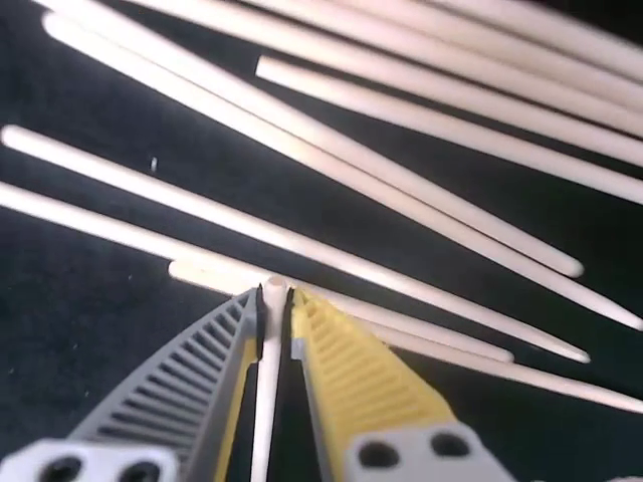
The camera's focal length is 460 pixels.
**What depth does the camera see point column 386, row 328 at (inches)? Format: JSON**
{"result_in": 6.2}

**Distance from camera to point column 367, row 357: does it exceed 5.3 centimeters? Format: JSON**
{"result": true}

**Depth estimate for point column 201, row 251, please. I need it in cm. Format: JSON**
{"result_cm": 14.3}

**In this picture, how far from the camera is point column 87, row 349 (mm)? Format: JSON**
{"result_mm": 160}

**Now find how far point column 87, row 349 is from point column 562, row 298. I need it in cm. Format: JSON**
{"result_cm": 16.2}

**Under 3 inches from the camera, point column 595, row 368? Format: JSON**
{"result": false}

